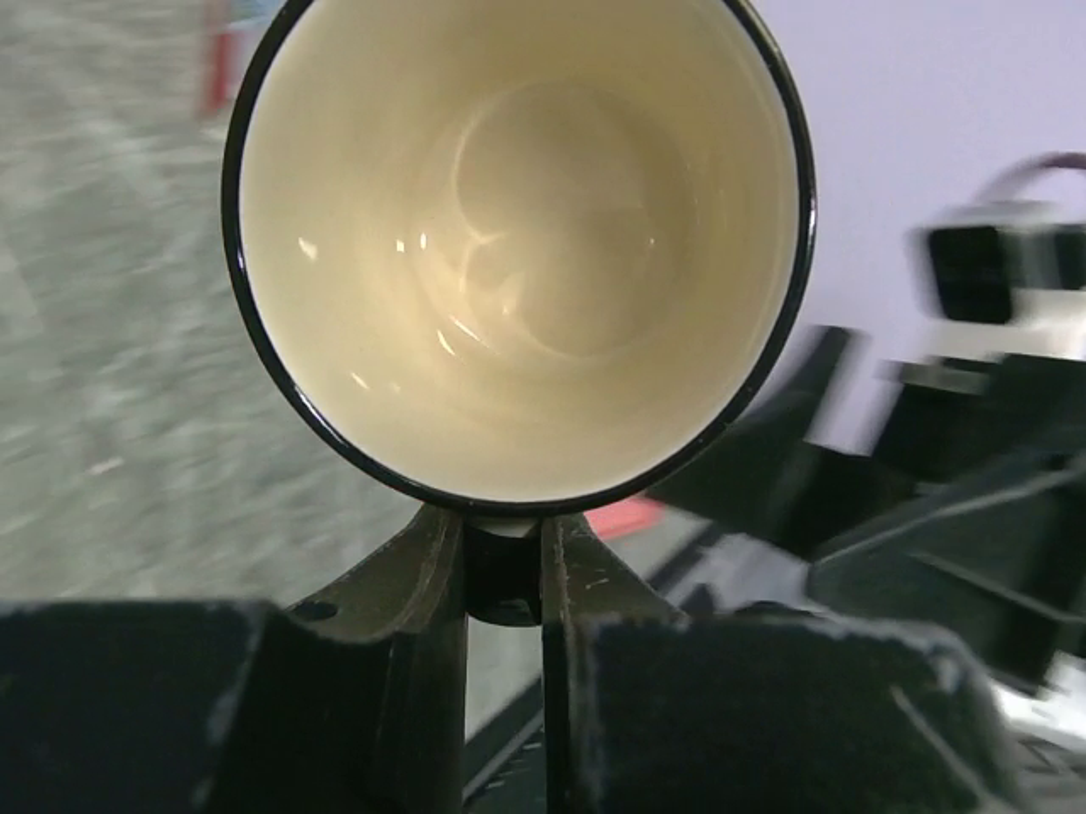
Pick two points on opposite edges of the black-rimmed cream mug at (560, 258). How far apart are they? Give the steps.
Real span ≈ 8.8 cm
Edges: (228, 258), (810, 258)
Apparent span = 810 − 228 = 582 px
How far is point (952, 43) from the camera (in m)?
0.583
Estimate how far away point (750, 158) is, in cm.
10.6
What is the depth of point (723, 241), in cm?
12.0
